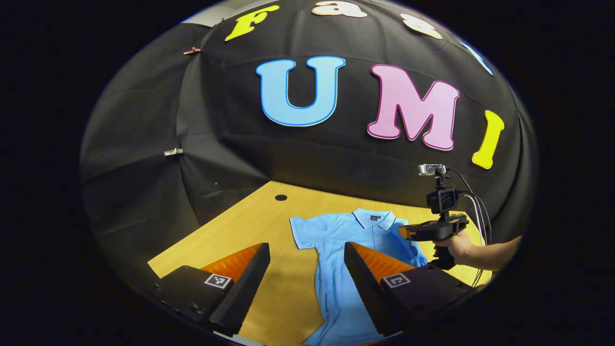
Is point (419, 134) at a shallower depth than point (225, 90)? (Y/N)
Y.
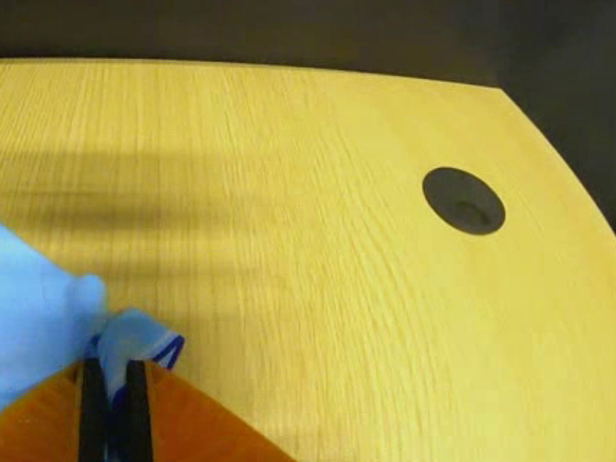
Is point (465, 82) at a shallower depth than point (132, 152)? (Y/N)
N.
